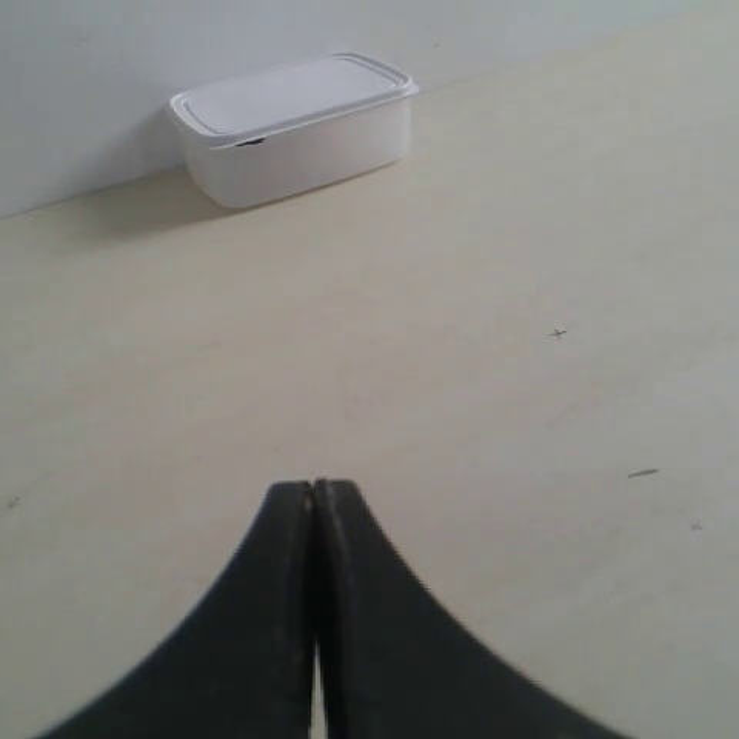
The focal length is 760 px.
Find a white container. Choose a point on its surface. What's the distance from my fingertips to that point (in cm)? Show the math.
Where the fingertips would meet: at (315, 537), depth ≈ 12.0 cm
White container: at (294, 128), depth ≈ 56.4 cm
Ahead = object depth - fingertip depth = 56.4 - 12.0 = 44.4 cm
Right of the fingertips ≈ -0.9 cm
Down from the fingertips ≈ -18.6 cm
Distance = sqrt(ahead^2 + right^2 + down^2) = sqrt(44.4^2 + (-0.9)^2 + (-18.6)^2) = 48.1 cm
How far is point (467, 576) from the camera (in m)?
0.305
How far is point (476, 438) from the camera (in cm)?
36.5
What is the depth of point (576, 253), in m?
0.484
